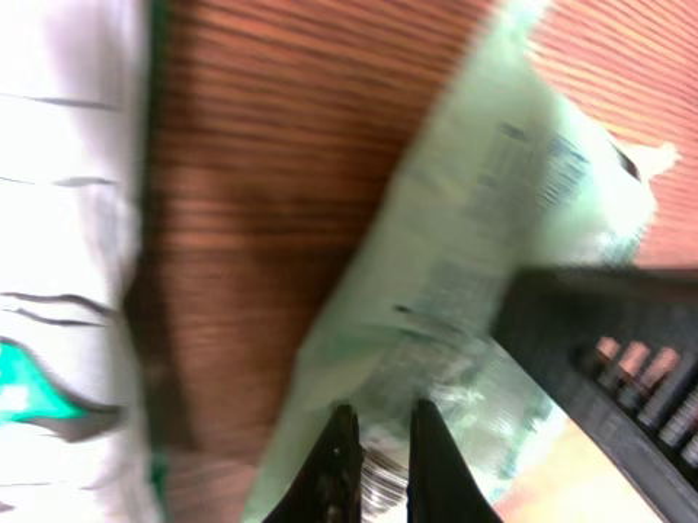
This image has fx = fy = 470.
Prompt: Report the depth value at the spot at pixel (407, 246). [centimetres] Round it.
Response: I'd say 11 cm.

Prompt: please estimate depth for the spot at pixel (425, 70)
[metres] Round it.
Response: About 0.10 m from the camera.

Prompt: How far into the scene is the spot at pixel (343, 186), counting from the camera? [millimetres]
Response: Somewhere near 100 mm.

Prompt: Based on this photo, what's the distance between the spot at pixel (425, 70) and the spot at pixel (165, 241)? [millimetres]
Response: I'd say 62 mm.

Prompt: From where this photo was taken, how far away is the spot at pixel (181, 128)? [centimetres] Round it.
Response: It's 8 cm away.

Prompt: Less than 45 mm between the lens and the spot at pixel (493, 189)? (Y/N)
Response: N.

